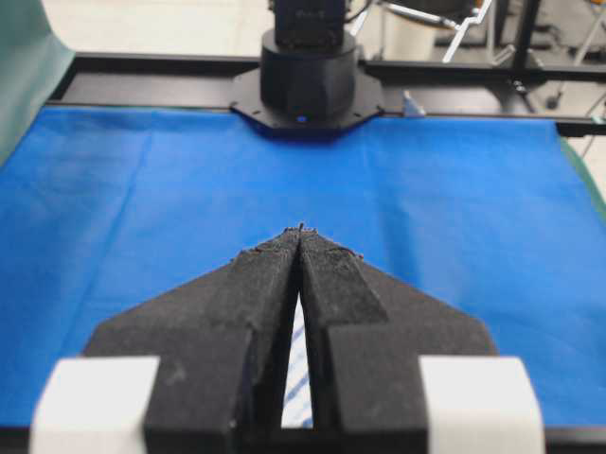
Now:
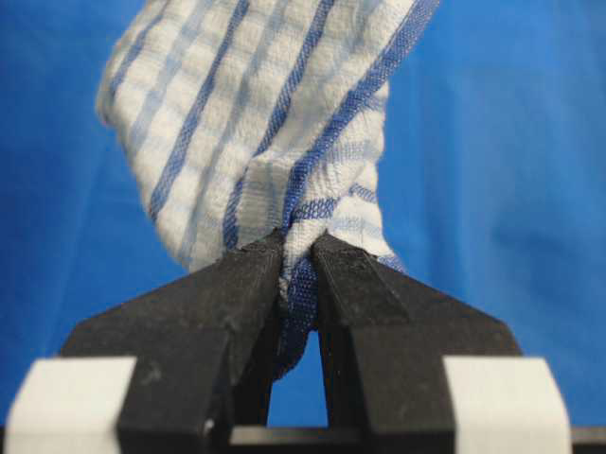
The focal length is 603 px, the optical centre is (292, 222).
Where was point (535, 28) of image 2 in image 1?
[471, 162]
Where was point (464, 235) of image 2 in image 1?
hidden
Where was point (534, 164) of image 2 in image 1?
[488, 255]
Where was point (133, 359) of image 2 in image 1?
on the gripper
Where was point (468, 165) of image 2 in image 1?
[428, 259]
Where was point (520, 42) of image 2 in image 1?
[460, 172]
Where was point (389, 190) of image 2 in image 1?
hidden
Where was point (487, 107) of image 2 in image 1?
[438, 217]
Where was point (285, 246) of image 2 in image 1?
moved
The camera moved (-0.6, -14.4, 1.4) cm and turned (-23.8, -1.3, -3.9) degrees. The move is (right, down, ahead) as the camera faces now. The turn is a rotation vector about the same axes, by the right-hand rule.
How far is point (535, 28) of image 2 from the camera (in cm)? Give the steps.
Same point in image 1: (471, 162)
Lens distortion: small
Corrected for the turn = (471, 162) rotated by (23.8, 1.3, 3.9) degrees = (526, -105)
Disparity in y = -105 − 28 = -133 px
Pixels from centre = -105 − 222 = -327 px
Depth = (focal length × move down − pixels from centre × move ahead) / disparity = (603 × (-14.4) − (-327) × 1.4) / (-133) = (-8683.2 − (-457.8)) / (-133) = -8225.4 / (-133) = 61.8 cm
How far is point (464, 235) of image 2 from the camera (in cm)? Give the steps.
Same point in image 1: hidden, so can't triangulate
Depth by eye ≈ 50.2 cm
